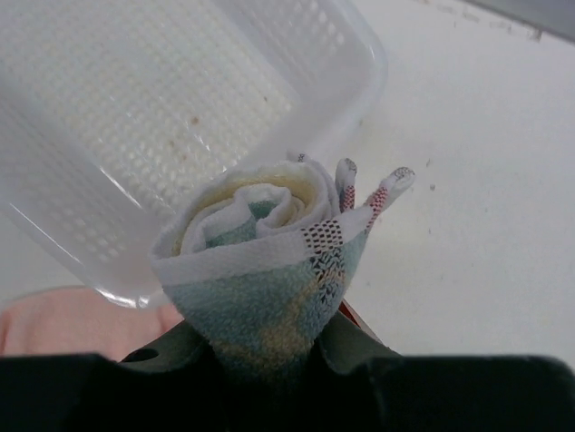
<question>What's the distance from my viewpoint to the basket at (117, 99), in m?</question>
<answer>0.319 m</answer>
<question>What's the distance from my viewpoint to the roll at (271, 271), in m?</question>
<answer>0.075 m</answer>
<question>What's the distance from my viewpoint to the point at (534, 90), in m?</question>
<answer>0.390 m</answer>
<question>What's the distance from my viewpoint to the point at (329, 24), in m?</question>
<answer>0.271 m</answer>
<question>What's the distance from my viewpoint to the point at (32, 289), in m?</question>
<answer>0.315 m</answer>
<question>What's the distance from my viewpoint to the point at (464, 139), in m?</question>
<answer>0.378 m</answer>
